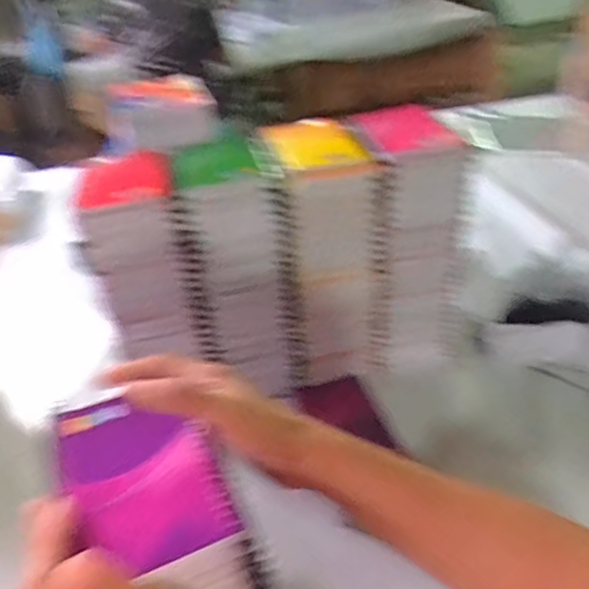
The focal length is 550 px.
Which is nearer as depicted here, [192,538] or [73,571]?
[73,571]

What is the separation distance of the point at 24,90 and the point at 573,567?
6.333 feet

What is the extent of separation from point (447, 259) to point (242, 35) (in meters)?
2.242

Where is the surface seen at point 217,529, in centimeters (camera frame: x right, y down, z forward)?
(-3.8, 11.8, 27.8)

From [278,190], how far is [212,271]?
107 mm

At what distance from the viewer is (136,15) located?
1899mm

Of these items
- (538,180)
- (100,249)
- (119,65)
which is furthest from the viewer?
(119,65)

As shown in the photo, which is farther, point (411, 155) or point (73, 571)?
point (411, 155)

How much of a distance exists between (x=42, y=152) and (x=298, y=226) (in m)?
1.630

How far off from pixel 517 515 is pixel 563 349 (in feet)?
1.036

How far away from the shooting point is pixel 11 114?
180.5 cm

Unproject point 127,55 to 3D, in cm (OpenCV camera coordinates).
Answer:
(-61.7, -88.1, 204.3)

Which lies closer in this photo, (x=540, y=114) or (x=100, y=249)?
(x=100, y=249)

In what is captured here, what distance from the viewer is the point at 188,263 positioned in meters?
0.541

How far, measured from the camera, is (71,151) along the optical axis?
1.842 metres

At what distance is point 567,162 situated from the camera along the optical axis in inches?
41.11

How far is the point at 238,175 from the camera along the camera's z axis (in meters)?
0.506

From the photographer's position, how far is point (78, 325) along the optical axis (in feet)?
2.683

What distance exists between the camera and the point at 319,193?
1.721 feet

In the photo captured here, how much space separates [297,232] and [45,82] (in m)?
1.531

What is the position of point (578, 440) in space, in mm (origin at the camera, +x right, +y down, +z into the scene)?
(307, 158, 597)

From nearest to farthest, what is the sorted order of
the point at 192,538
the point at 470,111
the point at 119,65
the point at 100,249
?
the point at 192,538 → the point at 100,249 → the point at 470,111 → the point at 119,65

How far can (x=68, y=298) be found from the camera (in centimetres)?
80.5
